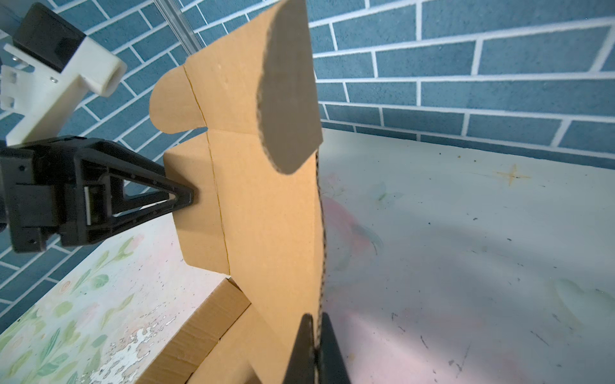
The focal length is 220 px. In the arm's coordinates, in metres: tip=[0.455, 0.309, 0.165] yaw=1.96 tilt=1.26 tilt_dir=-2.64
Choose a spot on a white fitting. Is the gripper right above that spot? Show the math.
White fitting: pixel (99, 68)
Spot straight below the gripper: (364, 377)
Gap right in the picture: about -0.129 m
Gap up in the picture: about 0.148 m
Picture right, in the arm's axes = (cos(yaw), sin(yaw)) = (cos(1.96), sin(1.96)) = (-0.379, 0.925)
Picture up, in the arm's axes = (-sin(yaw), cos(yaw)) = (-0.925, -0.379)
Move = gap right * picture right + gap up * picture up = -0.129 * (-0.379, 0.925) + 0.148 * (-0.925, -0.379) = (-0.088, -0.175) m
New position = tip + move = (0.455, 0.309) + (-0.088, -0.175) = (0.367, 0.134) m
Distance to move = sqrt((-0.088)^2 + (-0.175)^2) = 0.196 m
Lined up (within 0.02 m)? 0.196 >= 0.02, so no
